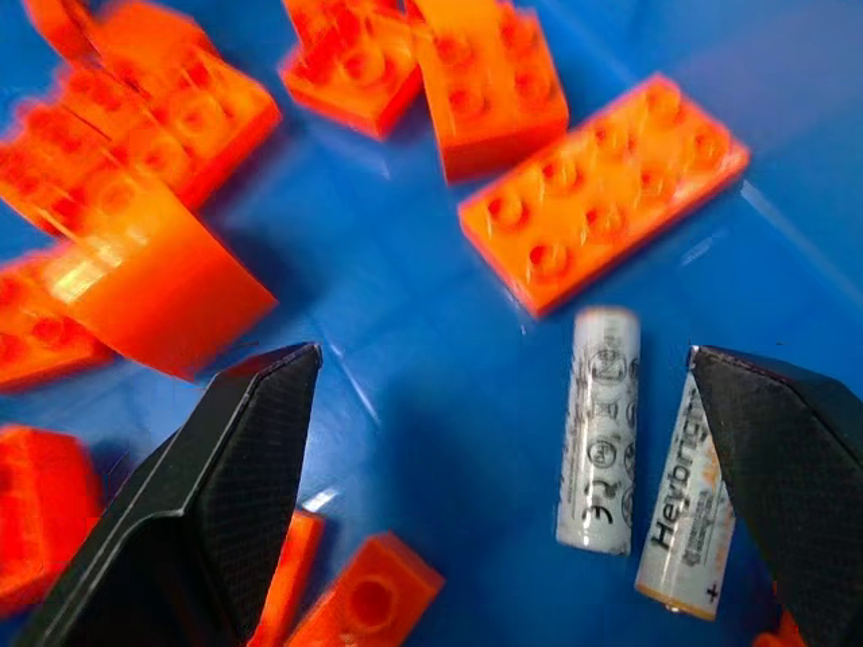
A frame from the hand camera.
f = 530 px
What does the orange plastic block measure across? In centimeters, please. Number only.
Answer: 3.1
Next: overall length of the orange plastic block. In centimeters, please. Number only.
Answer: 6.2
